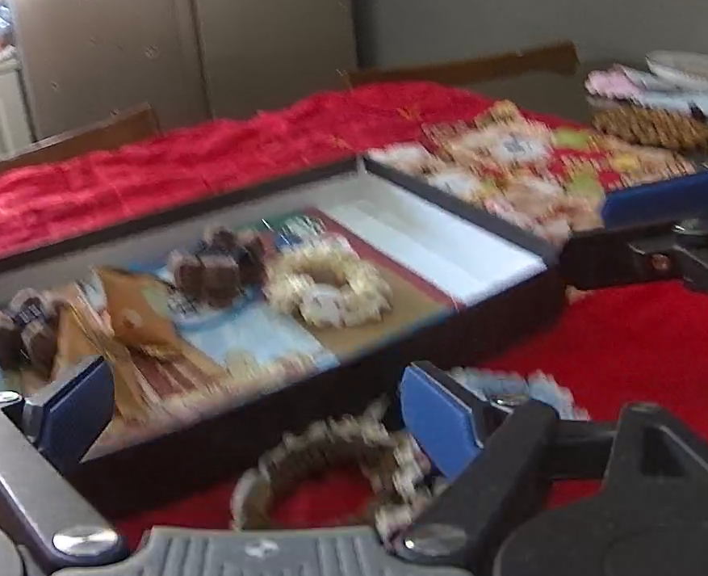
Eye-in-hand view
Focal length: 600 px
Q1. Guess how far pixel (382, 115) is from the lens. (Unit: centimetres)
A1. Around 66.2 cm.

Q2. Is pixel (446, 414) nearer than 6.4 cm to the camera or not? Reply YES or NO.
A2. NO.

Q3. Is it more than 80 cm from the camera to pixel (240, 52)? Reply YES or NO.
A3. YES.

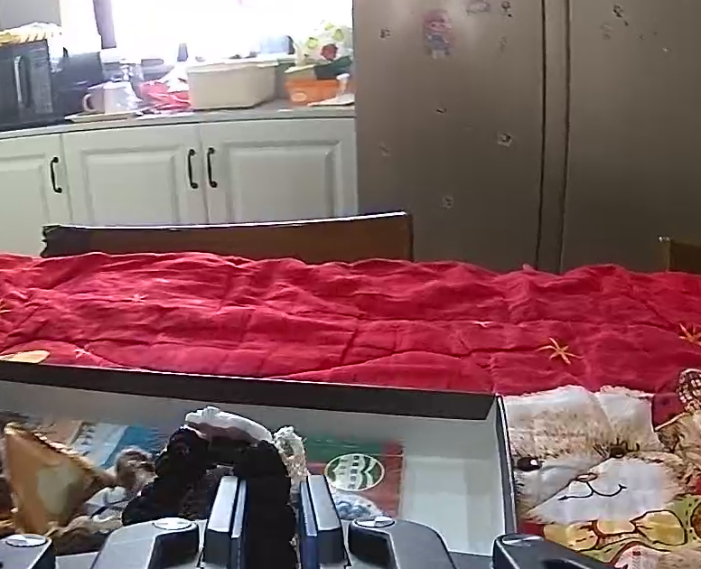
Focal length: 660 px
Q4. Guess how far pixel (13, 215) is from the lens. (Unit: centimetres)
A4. Around 193.0 cm.

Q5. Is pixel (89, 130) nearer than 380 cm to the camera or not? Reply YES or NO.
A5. YES.

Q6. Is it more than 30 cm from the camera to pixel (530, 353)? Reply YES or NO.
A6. YES.

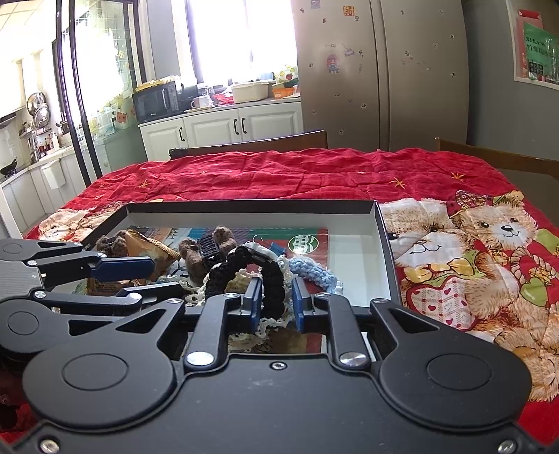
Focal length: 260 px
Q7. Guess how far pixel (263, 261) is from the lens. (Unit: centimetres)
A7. Around 15.1 cm.

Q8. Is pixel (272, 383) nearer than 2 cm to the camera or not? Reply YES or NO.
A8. NO.

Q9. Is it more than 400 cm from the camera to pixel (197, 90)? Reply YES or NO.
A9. NO.

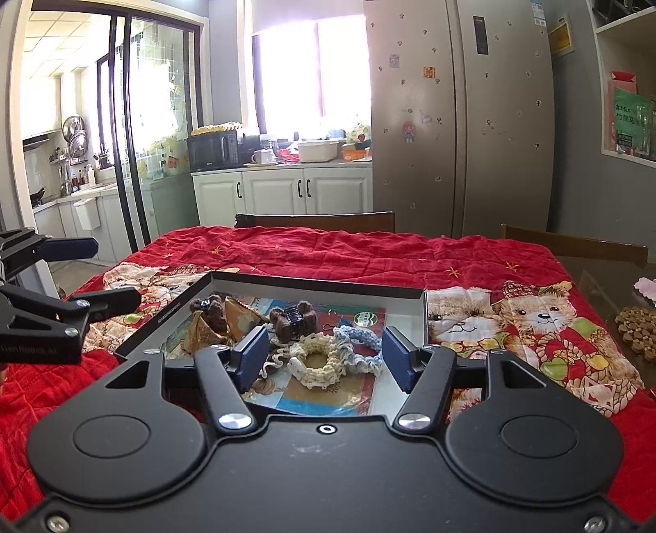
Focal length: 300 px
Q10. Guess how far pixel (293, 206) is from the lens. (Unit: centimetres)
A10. Around 193.2 cm.

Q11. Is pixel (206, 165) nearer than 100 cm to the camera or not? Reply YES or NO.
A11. NO.

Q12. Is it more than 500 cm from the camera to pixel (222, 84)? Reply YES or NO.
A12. NO.

